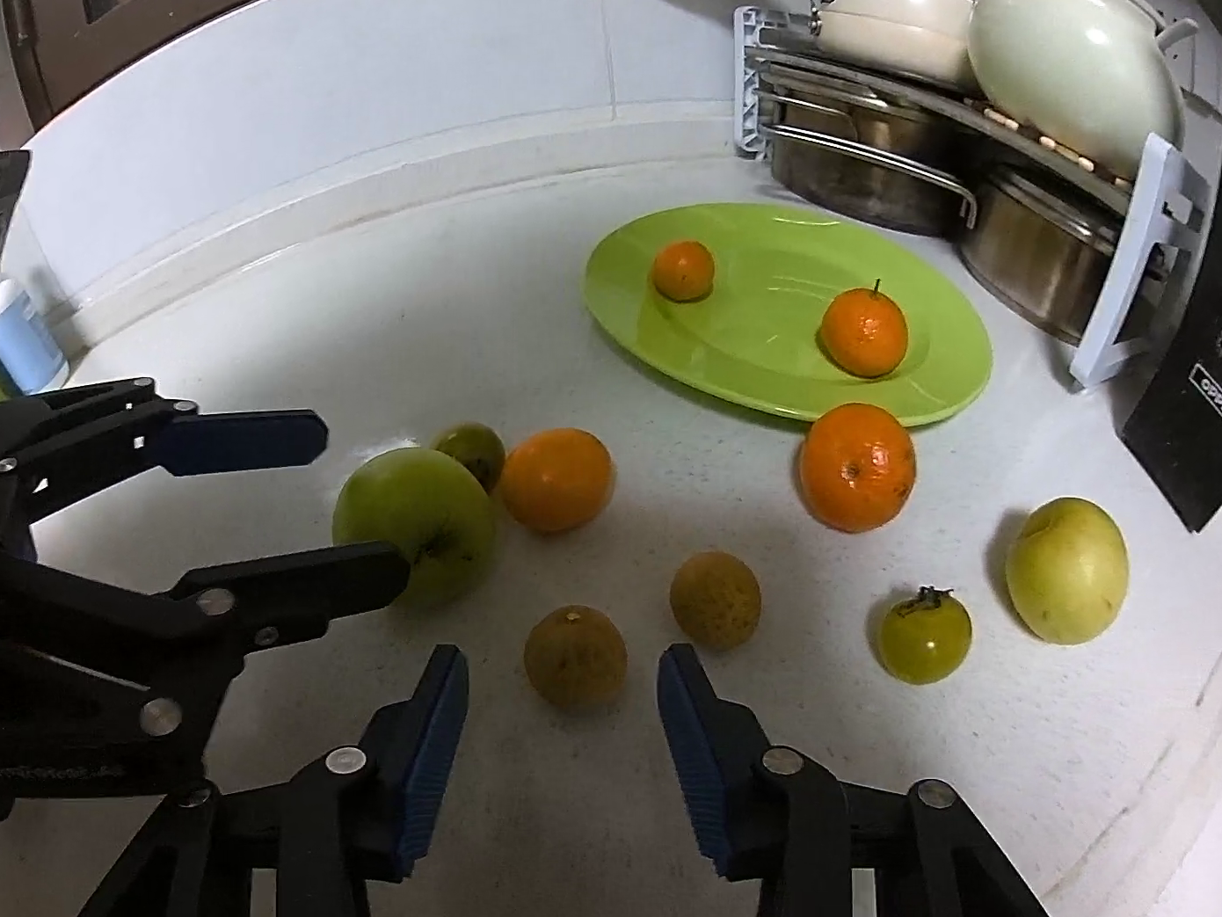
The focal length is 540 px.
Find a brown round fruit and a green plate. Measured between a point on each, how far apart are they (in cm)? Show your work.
Brown round fruit: pixel (576, 655), depth ≈ 13.5 cm
Green plate: pixel (942, 398), depth ≈ 18.5 cm
Offset in the image plane ≈ 17.8 cm
Depth offset = 18.5 - 13.5 = 5.0 cm
Straight-line distance = √(offset in the image plane² + depth offset²) = √(17.8² + 5.0²) = 18.5 cm
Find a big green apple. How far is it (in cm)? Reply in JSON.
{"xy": [416, 522], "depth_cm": 14.6}
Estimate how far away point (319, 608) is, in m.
0.10
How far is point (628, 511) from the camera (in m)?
0.19
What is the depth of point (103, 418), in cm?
11.4
